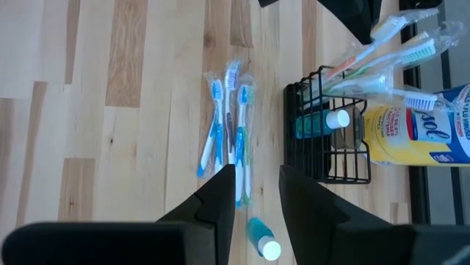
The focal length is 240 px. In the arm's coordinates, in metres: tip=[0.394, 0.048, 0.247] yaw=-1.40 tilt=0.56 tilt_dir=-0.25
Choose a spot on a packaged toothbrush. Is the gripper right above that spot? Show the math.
Packaged toothbrush: at (211, 162)
Going straight down, the gripper lands at: (199, 170)
Gap right in the image ≈ 0.016 m
Gap up in the image ≈ 0.012 m
Image right, in the arm's axes = (cos(yaw), sin(yaw)) = (cos(-1.40), sin(-1.40)) = (0.170, -0.985)
Image up, in the arm's axes = (-sin(yaw), cos(yaw)) = (0.985, 0.170)
Move = gap right × image right + gap up × image up = 0.016 × (0.170, -0.985) + 0.012 × (0.985, 0.170) = (0.015, -0.014) m
Goal = tip + move = (0.394, 0.048) + (0.015, -0.014) = (0.409, 0.034) m
Length of the move = √(0.015² + (-0.014)²) = 0.021 m
Lined up (within 0.02 m)? 0.021 ≥ 0.02, so no
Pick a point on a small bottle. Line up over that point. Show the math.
Small bottle: at (266, 246)
Going straight down, the gripper lands at: (199, 170)
Gap right in the image ≈ 0.072 m
Gap up in the image ≈ -0.087 m
Image right, in the arm's axes = (cos(yaw), sin(yaw)) = (cos(-1.40), sin(-1.40)) = (0.170, -0.985)
Image up, in the arm's axes = (-sin(yaw), cos(yaw)) = (0.985, 0.170)
Move = gap right × image right + gap up × image up = 0.072 × (0.170, -0.985) + (-0.087) × (0.985, 0.170) = (-0.073, -0.086) m
Goal = tip + move = (0.394, 0.048) + (-0.073, -0.086) = (0.321, -0.038) m
Length of the move = √((-0.073)² + (-0.086)²) = 0.113 m
Lined up before moving (within 0.02 m)? 0.113 ≥ 0.02, so no
